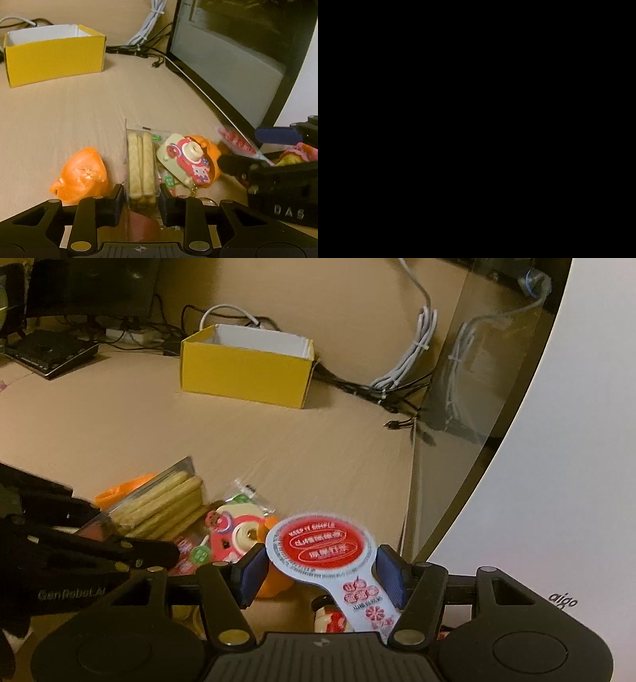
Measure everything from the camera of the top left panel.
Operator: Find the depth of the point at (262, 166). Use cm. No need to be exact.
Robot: Looks like 14 cm.
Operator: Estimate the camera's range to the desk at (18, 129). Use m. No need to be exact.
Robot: I'd say 0.19 m.
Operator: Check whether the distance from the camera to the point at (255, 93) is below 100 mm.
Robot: No
